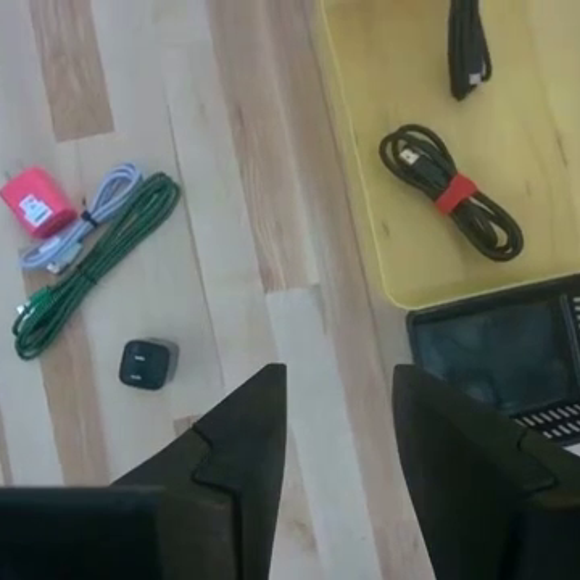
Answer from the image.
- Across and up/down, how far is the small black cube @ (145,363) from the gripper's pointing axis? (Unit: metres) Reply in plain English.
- To line the gripper up with the small black cube @ (145,363) in its own frame, it should move 0.110 m to the left and 0.113 m down.
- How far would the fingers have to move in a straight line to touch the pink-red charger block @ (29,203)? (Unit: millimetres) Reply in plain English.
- The separation between the fingertips and the pink-red charger block @ (29,203) measures 330 mm.
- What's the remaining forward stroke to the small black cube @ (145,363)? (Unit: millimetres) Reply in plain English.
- To be level with the small black cube @ (145,363), the gripper must still advance 220 mm.
